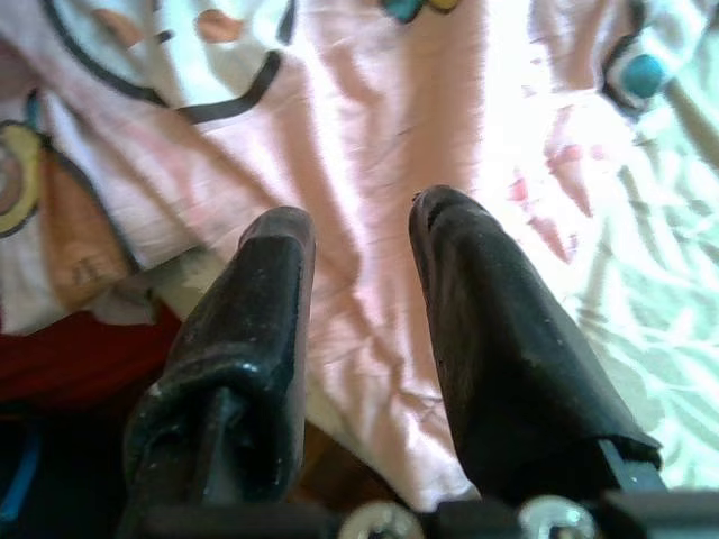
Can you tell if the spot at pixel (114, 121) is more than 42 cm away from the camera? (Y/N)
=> N
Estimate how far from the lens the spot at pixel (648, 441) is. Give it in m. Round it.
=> 0.07
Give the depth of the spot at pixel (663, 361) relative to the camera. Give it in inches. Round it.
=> 10
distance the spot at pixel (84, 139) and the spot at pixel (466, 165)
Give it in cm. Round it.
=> 24
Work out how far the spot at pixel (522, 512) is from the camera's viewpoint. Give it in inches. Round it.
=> 2
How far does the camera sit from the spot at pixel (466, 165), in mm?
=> 246
